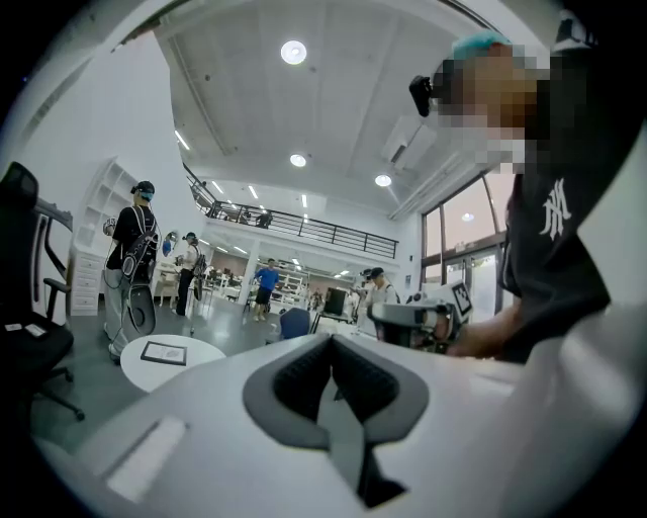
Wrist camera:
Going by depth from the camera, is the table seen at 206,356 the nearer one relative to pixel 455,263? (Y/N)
Y
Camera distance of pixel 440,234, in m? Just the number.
3.77
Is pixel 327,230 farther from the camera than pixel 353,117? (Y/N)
Y
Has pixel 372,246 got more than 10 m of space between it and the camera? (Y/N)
N
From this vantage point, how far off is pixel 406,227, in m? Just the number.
5.13
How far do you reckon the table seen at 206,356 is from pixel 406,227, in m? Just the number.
5.97
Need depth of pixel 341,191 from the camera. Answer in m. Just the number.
5.69
